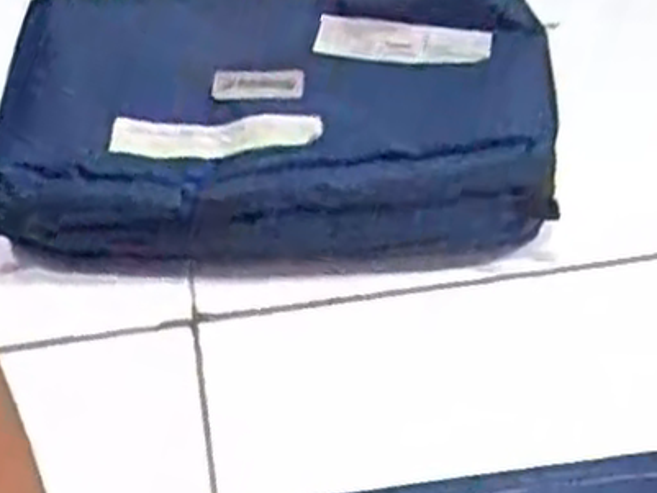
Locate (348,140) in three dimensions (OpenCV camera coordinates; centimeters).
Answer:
(0.9, -4.9, 53.7)

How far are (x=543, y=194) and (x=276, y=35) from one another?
0.16 m

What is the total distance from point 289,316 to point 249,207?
0.179 ft

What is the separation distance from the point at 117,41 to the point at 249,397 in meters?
0.19

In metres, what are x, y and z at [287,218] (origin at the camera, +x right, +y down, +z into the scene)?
(-0.019, -0.013, 0.546)

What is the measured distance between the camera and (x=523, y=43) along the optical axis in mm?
573

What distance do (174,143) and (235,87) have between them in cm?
4.7

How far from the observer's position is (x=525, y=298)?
1.848 ft

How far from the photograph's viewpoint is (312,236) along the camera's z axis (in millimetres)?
548

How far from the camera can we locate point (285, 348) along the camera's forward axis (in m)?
0.56

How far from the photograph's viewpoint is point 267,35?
600 mm

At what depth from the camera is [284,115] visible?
1.812 ft

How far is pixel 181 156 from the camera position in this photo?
544mm

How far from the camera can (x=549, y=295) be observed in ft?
1.85

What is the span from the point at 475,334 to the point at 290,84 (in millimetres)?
151

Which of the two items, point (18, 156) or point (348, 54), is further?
point (348, 54)

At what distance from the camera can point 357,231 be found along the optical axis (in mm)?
548

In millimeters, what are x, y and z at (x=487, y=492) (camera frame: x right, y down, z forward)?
(62, 97, 466)
